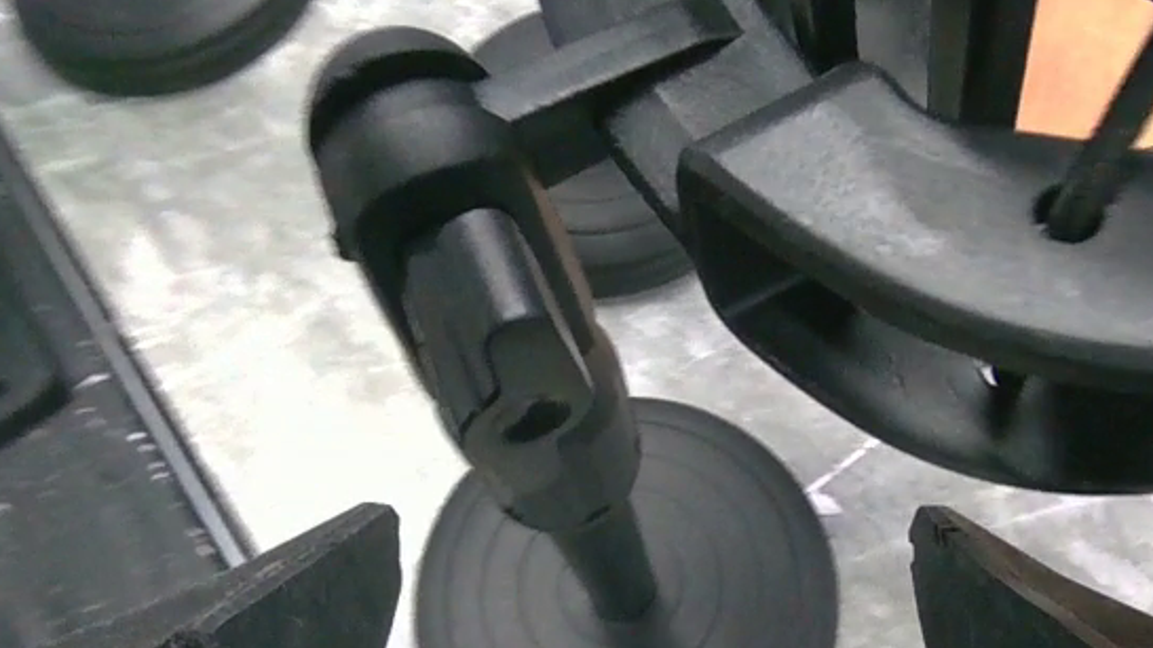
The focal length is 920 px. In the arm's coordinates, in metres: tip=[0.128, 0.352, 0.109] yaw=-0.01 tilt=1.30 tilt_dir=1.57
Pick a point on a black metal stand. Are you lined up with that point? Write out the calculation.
Black metal stand: at (628, 575)
Where the gripper would land if it went straight down: (650, 526)
Offset right in the image ≈ -0.010 m
Offset up in the image ≈ 0.008 m (as if seen from straight overhead; perspective puts the point's pixel below the landing spot)
Image right, in the arm's axes = (cos(yaw), sin(yaw)) = (cos(-0.01), sin(-0.01)) = (1.000, -0.010)
Image up, in the arm's axes = (-sin(yaw), cos(yaw)) = (0.010, 1.000)
Move = offset right × image right + offset up × image up = -0.010 × (1.000, -0.010) + 0.008 × (0.010, 1.000) = (-0.010, 0.008) m
Target = tip + move = (0.128, 0.352) + (-0.010, 0.008) = (0.118, 0.360) m
Length of the move = √((-0.010)² + 0.008²) = 0.013 m
Lined up (within 0.02 m)? 0.013 < 0.02, so yes
